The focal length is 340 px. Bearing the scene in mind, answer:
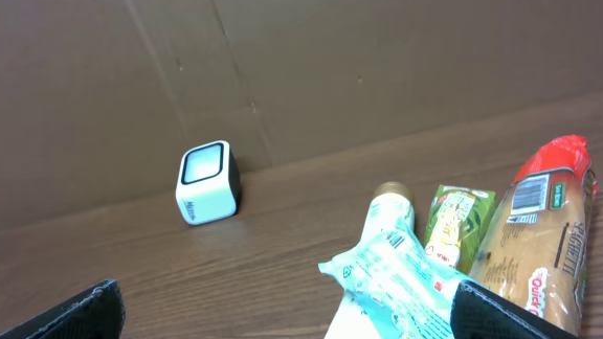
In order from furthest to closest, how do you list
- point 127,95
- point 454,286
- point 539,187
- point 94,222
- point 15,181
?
1. point 15,181
2. point 94,222
3. point 127,95
4. point 539,187
5. point 454,286

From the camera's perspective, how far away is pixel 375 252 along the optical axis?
0.270 metres

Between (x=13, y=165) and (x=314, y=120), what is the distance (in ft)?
2.267

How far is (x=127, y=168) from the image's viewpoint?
700 millimetres

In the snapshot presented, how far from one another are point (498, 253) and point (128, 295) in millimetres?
416

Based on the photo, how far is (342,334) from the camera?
0.255 m

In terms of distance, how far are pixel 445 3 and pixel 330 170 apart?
0.302 m

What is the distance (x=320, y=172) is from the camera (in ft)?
1.884

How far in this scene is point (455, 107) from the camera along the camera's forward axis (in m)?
0.579

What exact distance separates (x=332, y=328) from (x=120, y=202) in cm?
63.0

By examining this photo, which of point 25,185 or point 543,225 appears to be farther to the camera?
point 25,185

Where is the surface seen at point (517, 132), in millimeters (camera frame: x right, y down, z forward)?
(311, -54, 503)

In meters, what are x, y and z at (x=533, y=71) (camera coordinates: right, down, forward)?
(0.360, -0.152, 0.543)

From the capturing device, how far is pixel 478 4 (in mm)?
508

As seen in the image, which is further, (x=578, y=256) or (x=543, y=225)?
(x=543, y=225)

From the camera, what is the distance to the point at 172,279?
16.65 inches

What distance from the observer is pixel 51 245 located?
0.628 metres

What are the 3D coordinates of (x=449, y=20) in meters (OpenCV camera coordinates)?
(0.222, -0.224, 0.521)

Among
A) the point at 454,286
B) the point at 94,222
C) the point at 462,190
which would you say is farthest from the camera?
the point at 94,222

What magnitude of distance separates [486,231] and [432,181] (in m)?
0.161

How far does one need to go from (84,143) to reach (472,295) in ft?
2.564

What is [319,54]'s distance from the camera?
1.839 feet

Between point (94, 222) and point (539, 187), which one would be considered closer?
point (539, 187)
